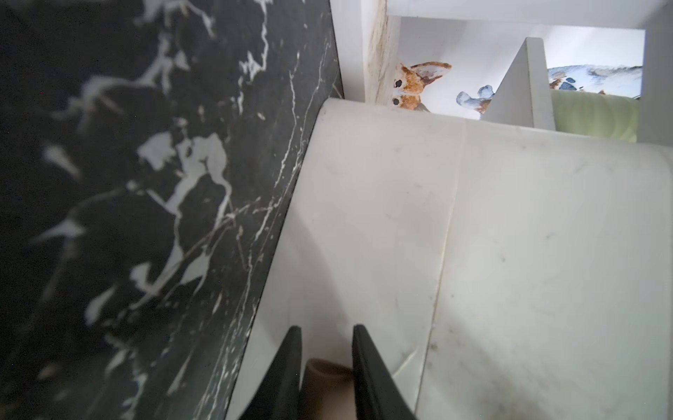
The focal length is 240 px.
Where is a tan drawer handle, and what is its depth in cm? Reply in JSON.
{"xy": [327, 378], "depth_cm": 8.2}
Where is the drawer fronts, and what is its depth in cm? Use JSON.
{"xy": [364, 218], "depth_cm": 11.2}
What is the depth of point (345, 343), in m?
0.101
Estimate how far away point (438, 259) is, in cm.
10.0
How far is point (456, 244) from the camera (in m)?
0.100
